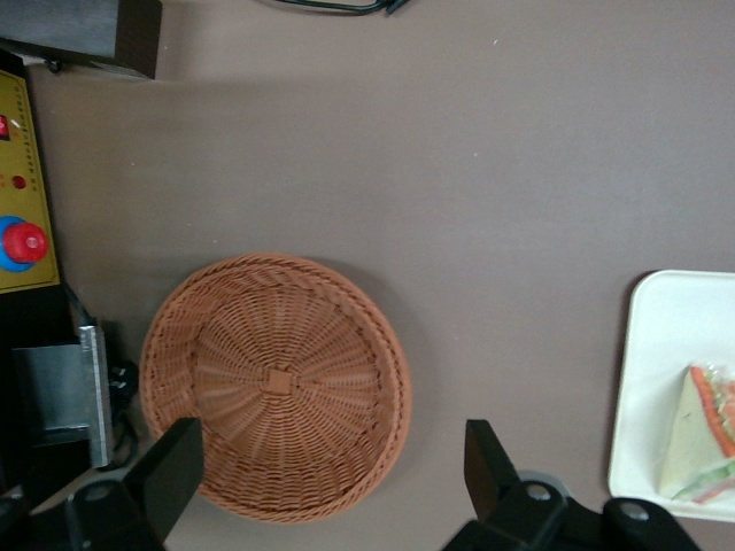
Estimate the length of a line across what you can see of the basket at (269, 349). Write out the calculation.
Actual size ≈ 29.0 cm
Opposite edges: (189, 278), (365, 495)
Size in pixels = sqrt((365 - 189)^2 + (495 - 278)^2) = 279 px
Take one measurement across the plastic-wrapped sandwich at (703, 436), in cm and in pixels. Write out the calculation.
Actual size ≈ 14.0 cm
Opposite edges: (694, 500), (714, 367)
Size in pixels = sqrt((714 - 694)^2 + (500 - 367)^2) = 134 px
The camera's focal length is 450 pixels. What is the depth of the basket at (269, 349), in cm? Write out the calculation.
Depth = focal length * actual size / size in pixels = 450 * 29.0 / 279 = 46.8 cm
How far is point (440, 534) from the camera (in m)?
0.522
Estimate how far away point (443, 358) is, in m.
0.495
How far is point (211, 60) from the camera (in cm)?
48.1
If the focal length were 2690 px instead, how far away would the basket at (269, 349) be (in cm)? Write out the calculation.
Depth = focal length * actual size / size in pixels = 2690 * 29.0 / 279 = 279.6 cm
